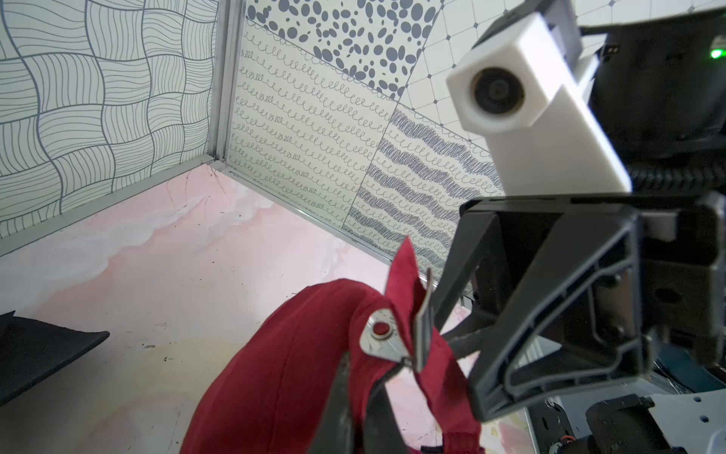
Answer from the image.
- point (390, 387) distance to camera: 13.7 inches.
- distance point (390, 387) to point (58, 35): 21.7 inches.
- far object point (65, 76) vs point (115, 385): Point (65, 76).
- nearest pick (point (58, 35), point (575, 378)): Point (575, 378).
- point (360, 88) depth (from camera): 18.8 inches.
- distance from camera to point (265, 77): 20.3 inches.
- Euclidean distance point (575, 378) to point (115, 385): 14.1 inches.
